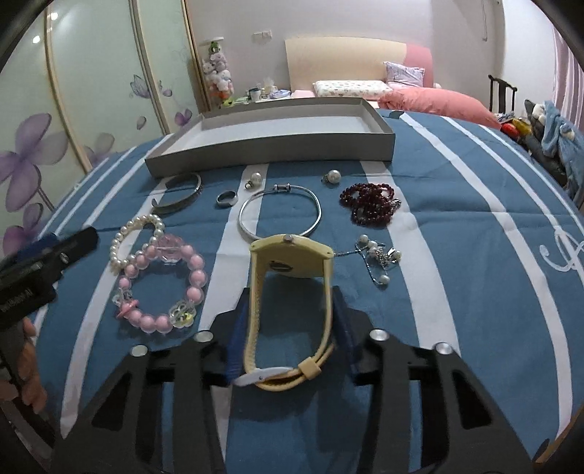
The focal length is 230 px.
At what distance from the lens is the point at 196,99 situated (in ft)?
5.673

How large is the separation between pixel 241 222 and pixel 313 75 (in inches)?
84.85

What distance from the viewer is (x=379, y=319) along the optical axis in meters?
0.116

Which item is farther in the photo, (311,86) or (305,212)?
(311,86)

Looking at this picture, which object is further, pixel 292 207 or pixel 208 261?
pixel 292 207

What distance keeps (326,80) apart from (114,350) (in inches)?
90.62

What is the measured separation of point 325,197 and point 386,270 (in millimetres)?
90

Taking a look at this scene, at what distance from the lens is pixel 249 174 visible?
24.2 centimetres

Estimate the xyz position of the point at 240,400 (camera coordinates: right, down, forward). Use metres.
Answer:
(-0.027, 0.086, 0.093)

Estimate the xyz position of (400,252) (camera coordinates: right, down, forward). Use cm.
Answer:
(7.7, 1.1, 14.6)

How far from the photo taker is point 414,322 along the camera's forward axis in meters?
0.111

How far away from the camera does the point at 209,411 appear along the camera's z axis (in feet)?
0.152

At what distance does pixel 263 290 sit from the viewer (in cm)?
14.1

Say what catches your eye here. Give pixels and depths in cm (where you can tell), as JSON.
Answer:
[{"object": "silver cuff", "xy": [182, 204], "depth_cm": 21.6}, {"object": "cream wristwatch", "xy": [292, 255], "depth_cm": 12.3}, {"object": "thin silver bangle", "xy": [242, 222]}, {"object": "empty grey tray", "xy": [270, 153], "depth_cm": 24.3}, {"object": "ring", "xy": [226, 198]}]

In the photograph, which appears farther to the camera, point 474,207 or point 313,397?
point 474,207

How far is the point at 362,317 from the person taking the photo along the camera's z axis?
0.292 ft

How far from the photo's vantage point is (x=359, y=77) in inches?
66.07

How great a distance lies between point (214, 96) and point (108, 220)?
6.950 ft
